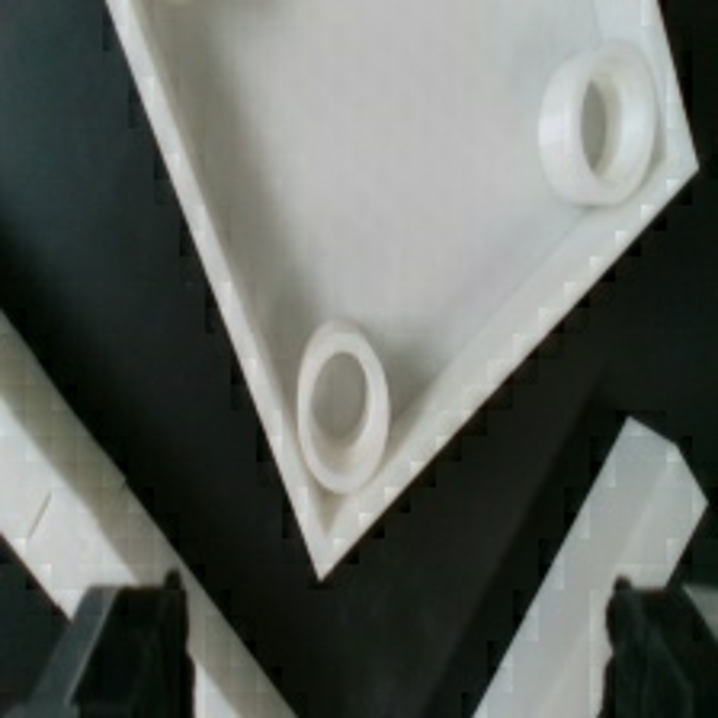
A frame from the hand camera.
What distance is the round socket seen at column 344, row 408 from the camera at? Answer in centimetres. It's about 20.1 centimeters away.
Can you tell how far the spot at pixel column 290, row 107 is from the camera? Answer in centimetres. Roughly 18.9 centimeters.
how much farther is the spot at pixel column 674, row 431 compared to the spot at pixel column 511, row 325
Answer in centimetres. 3.6 centimeters farther.
